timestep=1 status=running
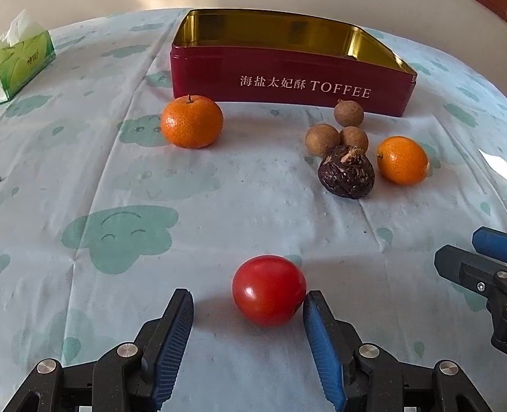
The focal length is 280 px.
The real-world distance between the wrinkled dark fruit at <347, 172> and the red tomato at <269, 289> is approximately 0.092 m.
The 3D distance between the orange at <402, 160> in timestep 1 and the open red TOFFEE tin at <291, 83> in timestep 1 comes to 0.115 m.
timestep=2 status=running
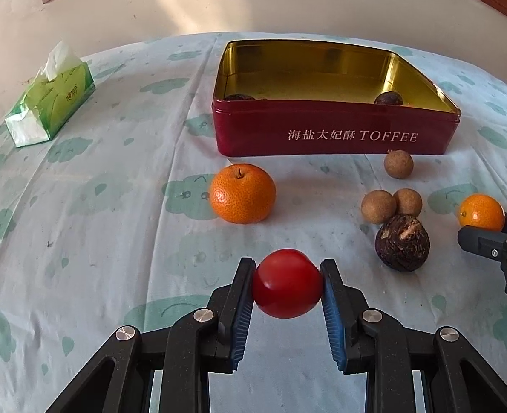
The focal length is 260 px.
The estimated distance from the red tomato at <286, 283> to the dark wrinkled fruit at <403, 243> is 0.083 m.
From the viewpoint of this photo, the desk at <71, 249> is 0.162 m away.
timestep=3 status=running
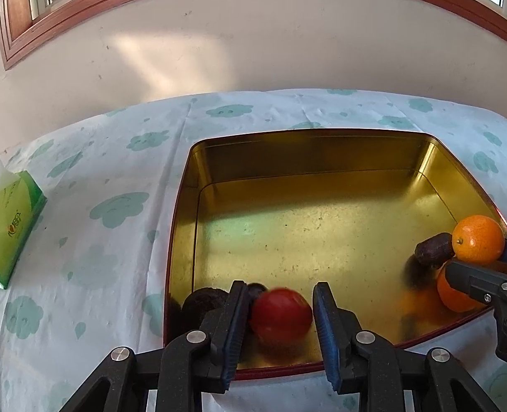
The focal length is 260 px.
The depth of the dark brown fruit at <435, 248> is 0.142 m.
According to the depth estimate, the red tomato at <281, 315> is 0.100 m from the camera.
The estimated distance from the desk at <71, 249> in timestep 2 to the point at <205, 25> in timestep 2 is 0.632 m.
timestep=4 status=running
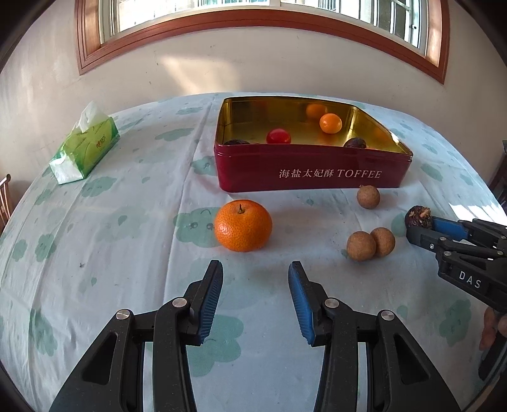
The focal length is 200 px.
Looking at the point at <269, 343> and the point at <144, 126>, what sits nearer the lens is the point at <269, 343>.
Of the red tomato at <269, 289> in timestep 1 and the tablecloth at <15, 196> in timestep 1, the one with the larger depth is the tablecloth.
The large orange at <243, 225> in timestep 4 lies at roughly 0.129 m from the camera.
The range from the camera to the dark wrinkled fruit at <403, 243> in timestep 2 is 0.135 m.
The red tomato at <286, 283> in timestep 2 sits 0.100 m from the camera.
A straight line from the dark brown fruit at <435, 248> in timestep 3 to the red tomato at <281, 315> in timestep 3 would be 0.122 m long.
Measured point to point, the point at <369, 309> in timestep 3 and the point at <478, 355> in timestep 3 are 0.098 m apart.
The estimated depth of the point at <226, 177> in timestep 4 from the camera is 0.179 m.
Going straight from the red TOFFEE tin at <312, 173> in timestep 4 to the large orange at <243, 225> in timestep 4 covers 0.095 m.
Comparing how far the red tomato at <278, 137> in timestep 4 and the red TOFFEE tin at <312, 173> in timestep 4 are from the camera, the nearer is the red TOFFEE tin.
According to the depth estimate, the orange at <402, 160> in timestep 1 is 0.171 m from the camera.
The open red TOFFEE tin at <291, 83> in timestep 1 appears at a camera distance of 0.227 m.
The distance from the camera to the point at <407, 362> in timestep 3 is 0.059 m.
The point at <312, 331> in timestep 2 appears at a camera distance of 0.128 m.
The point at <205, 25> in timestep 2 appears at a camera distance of 0.555 m.
